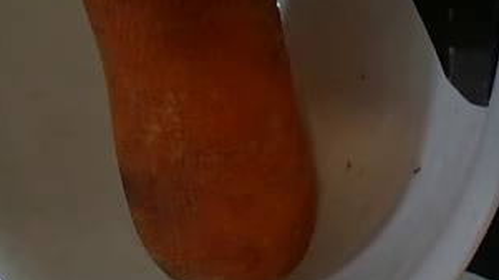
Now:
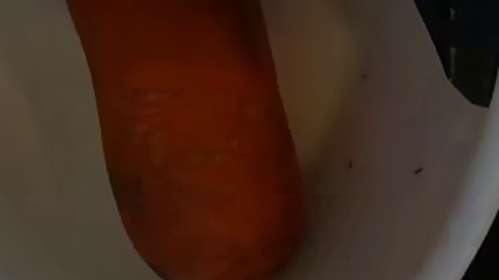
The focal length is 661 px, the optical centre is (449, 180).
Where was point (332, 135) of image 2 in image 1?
moved
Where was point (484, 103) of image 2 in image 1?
on the gripper
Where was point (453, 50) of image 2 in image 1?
on the gripper
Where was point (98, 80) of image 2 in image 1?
on the gripper
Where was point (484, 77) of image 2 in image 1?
on the gripper
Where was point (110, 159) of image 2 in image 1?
on the gripper
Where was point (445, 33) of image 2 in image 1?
on the gripper
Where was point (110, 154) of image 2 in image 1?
on the gripper
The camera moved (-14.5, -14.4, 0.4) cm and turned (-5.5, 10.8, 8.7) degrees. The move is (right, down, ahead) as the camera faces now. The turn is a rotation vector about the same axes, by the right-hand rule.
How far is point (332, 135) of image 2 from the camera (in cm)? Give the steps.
In image 1: it moved, so can't triangulate
Estimated depth ≈ 13.2 cm
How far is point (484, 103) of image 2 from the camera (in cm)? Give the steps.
In image 1: it moves with the camera, so can't triangulate
Estimated depth ≈ 8.2 cm
